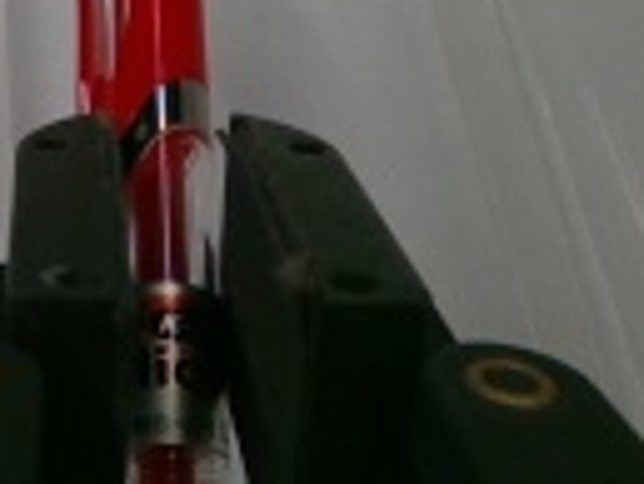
Please report the distance between the lens and the red pen at [142, 2].
A. 9.8 cm
B. 16.2 cm
=> A. 9.8 cm
When you look at this picture and think about how far things are from the camera, which would you say is nearer, the spot at pixel [277, 82] or the spot at pixel [496, 411]?
A. the spot at pixel [496, 411]
B. the spot at pixel [277, 82]
=> A. the spot at pixel [496, 411]
Roughly how much farther back than the spot at pixel [147, 87] is the spot at pixel [396, 117]?
A. 33.5 cm
B. 15.3 cm
C. 3.2 cm
D. 7.0 cm
=> D. 7.0 cm
What's the camera depth reading for the spot at pixel [561, 17]?
A. 17.3 cm
B. 9.4 cm
=> A. 17.3 cm
Tell me the distance from the camera to the spot at pixel [32, 227].
A. 3.6 cm
B. 7.7 cm
=> B. 7.7 cm
Tell me the distance from the viewpoint to the spot at pixel [12, 102].
A. 9.9 cm
B. 6.0 cm
C. 16.3 cm
=> C. 16.3 cm
Give me the direct distance from the spot at pixel [12, 102] to the red pen at [142, 2].
A. 3.3 cm
B. 7.2 cm
=> B. 7.2 cm
